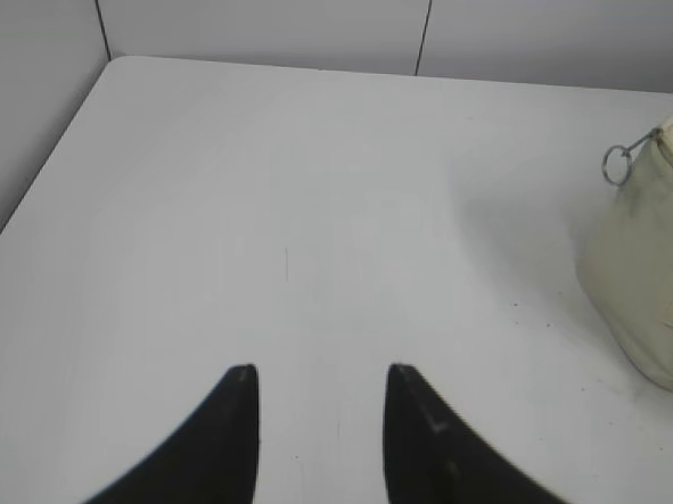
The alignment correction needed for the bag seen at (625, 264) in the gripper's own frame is 23.1 cm to the right and 8.2 cm down.
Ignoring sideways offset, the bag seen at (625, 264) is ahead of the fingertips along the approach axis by 29.1 cm.
